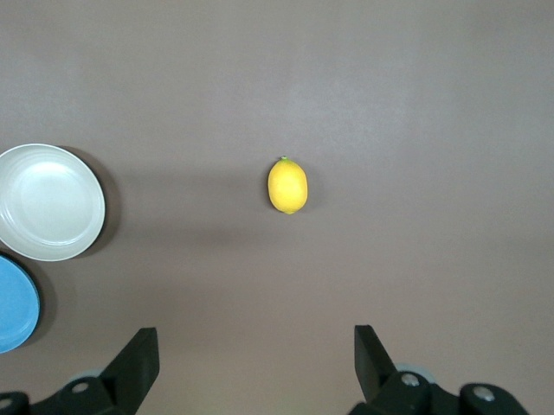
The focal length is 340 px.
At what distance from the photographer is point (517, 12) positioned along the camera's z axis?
1.723 ft

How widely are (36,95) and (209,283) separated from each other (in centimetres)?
41.7

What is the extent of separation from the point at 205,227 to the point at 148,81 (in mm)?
255

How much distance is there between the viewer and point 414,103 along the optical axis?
549 millimetres

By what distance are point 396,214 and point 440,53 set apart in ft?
0.892

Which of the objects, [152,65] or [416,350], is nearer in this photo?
[152,65]

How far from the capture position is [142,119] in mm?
545

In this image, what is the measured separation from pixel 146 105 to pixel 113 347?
44.0 centimetres

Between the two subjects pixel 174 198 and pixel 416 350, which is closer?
pixel 174 198

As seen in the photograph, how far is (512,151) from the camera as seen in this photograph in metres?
0.566

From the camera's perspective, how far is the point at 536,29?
53.0 centimetres

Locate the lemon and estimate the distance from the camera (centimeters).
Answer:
(288, 186), 51.9 centimeters

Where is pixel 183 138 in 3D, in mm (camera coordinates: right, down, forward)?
(-157, -116, 553)

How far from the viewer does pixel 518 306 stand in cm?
61.8

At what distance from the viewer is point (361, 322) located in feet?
2.023

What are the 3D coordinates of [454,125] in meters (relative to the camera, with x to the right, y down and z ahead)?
(0.294, -0.139, 0.556)

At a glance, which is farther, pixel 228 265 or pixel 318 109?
pixel 228 265

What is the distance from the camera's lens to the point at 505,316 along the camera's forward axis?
0.621 meters
